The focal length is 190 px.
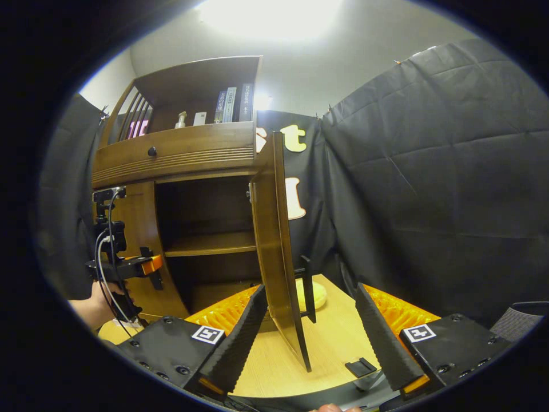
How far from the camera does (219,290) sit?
2.405 ft

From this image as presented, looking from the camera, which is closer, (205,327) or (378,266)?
(205,327)

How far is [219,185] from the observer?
0.794m

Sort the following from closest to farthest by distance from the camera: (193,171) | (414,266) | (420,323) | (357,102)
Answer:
(420,323)
(193,171)
(414,266)
(357,102)

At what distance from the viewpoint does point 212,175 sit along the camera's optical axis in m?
0.456

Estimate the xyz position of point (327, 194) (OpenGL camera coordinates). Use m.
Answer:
(0.391, 0.100, -1.308)

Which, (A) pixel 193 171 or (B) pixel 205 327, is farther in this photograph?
(A) pixel 193 171

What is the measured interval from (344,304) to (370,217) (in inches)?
23.86

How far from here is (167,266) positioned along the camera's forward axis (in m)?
0.437

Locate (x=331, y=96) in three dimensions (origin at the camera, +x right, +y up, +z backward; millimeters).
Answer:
(496, 1243, -1457)

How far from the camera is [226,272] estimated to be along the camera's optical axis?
0.827 m

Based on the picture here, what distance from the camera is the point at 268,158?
8.82 inches

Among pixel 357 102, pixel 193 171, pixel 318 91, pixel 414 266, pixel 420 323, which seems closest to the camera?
pixel 420 323

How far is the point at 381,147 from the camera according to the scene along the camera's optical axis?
0.842 metres

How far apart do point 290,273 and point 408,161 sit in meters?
0.841

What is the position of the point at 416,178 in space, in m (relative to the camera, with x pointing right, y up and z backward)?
(0.633, 0.152, -0.641)

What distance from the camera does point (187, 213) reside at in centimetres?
73.7

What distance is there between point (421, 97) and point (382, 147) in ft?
1.335

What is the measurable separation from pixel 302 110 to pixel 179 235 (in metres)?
1.546

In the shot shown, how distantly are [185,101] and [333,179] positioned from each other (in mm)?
1107

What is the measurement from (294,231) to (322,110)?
4.545 ft

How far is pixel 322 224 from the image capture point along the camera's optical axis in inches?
49.00

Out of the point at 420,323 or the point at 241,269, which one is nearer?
the point at 420,323
